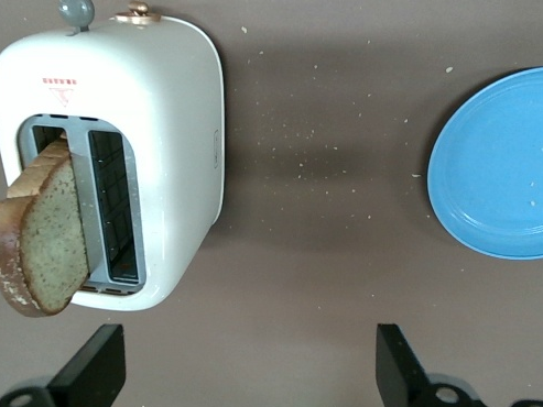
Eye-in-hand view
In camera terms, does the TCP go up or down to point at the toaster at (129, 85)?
up
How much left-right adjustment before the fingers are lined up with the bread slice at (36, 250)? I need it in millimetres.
left by 143 millimetres
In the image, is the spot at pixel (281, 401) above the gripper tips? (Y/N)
N
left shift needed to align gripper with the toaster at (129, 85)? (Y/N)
Y
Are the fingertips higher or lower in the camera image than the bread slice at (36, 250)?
lower
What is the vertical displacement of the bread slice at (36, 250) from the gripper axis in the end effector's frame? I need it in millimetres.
up by 3 millimetres
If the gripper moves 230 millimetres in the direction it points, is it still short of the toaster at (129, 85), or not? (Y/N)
N
